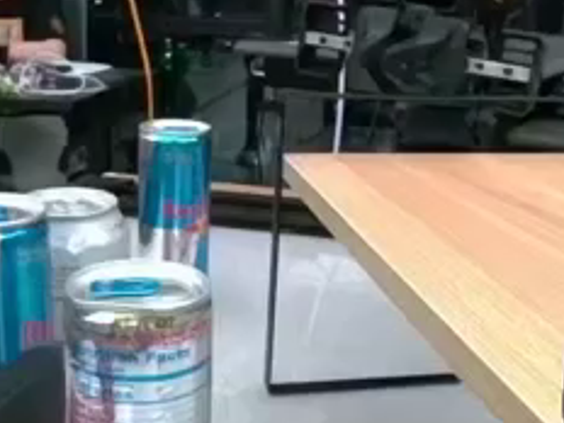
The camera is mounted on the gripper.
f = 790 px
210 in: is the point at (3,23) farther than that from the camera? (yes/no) no
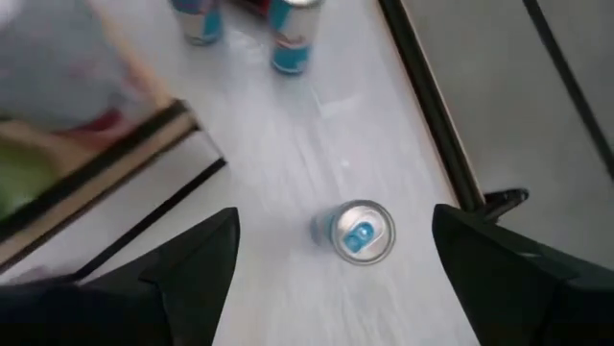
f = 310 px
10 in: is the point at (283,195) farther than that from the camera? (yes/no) yes
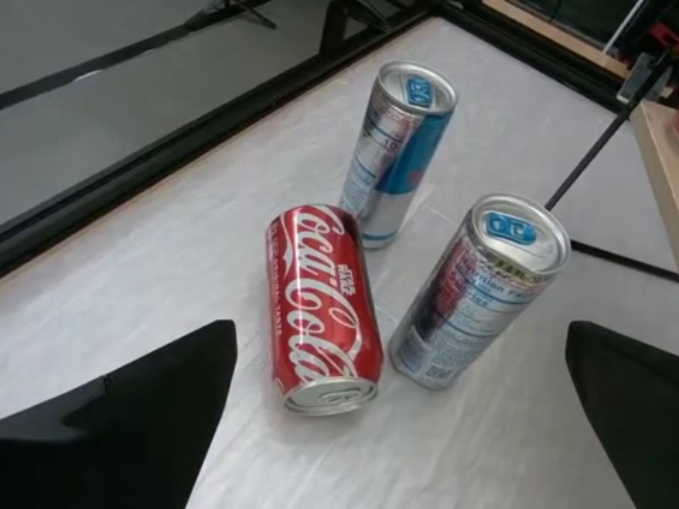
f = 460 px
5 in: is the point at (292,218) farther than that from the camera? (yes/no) yes
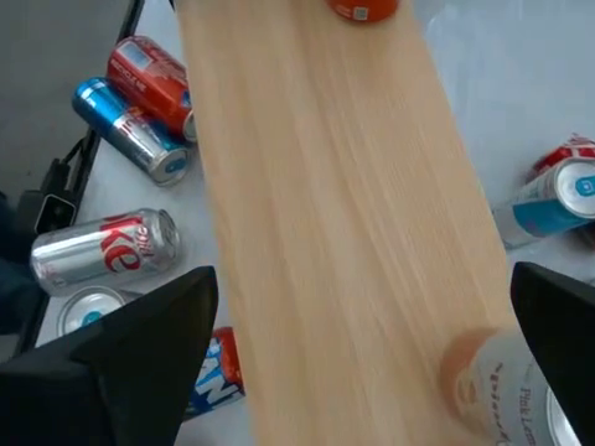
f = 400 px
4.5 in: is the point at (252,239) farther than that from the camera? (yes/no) yes
